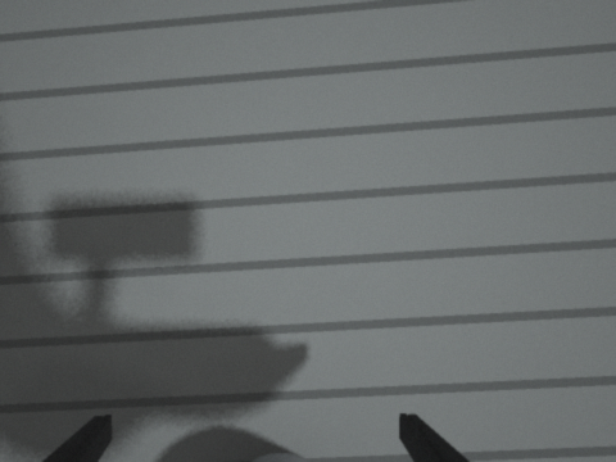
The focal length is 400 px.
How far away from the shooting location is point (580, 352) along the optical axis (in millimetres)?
224

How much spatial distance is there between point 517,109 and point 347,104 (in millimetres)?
92

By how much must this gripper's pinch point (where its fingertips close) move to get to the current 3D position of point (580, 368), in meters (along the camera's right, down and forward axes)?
(0.157, 0.010, 0.098)

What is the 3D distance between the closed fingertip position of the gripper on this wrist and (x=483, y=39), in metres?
0.227

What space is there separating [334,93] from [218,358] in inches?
6.27

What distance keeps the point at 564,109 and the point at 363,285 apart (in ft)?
0.472

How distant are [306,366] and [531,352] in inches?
4.66

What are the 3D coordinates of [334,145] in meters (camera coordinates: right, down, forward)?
(0.014, -0.047, 0.223)

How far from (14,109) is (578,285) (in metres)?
0.325

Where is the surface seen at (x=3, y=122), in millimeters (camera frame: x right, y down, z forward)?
(-176, -62, 213)

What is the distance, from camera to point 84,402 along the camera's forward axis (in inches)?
8.15

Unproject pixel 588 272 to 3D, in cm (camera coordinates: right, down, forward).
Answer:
(14.6, 2.2, 22.6)

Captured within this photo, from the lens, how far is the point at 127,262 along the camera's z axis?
0.213 meters

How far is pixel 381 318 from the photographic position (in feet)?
0.718

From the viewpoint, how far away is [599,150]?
23.0 centimetres

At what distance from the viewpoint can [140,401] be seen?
0.209 m

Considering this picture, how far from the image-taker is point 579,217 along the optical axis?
0.228 metres

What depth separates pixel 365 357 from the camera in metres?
0.217

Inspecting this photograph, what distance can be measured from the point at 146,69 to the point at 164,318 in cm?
14.1

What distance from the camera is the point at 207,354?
21.2 cm
